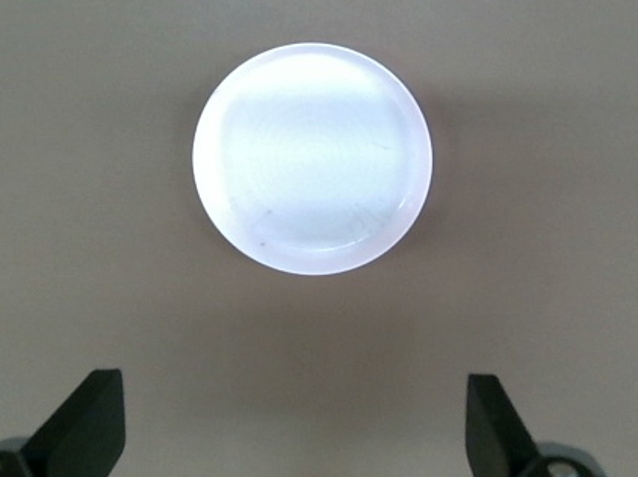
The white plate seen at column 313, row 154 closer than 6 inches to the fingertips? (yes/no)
No
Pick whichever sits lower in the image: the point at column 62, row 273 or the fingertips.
The fingertips
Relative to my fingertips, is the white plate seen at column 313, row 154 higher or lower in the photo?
Higher
